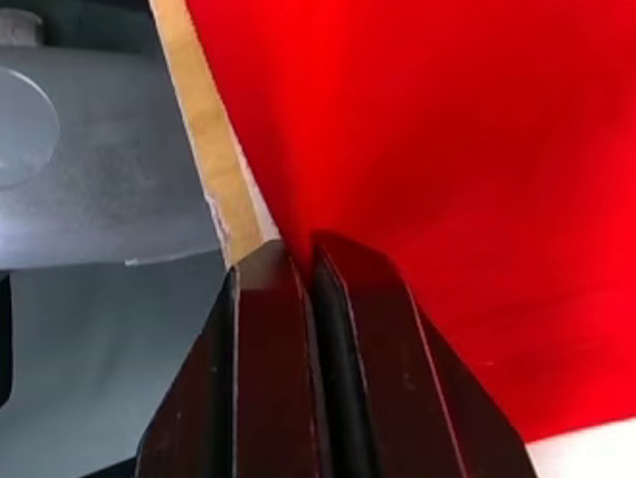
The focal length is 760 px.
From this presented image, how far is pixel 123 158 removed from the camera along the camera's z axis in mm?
298

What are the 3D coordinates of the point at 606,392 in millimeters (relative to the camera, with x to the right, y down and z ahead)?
(38, 20, 104)

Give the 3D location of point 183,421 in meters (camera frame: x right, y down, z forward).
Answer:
(-0.012, 0.016, 0.065)

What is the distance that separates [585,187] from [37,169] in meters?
0.213

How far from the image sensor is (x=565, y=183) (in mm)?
110

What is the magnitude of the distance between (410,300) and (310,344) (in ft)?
0.037

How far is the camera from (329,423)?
0.227 feet

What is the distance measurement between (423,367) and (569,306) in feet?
0.147

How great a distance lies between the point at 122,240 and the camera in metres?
0.311

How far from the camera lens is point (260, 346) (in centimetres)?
7.0

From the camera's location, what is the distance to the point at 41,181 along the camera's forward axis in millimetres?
270

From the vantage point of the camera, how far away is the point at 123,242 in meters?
0.312

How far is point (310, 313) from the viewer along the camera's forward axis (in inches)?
3.08

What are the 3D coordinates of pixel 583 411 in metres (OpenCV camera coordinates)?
(0.035, 0.023, 0.104)

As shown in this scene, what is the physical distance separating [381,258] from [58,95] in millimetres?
232

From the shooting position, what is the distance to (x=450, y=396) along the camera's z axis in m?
0.068
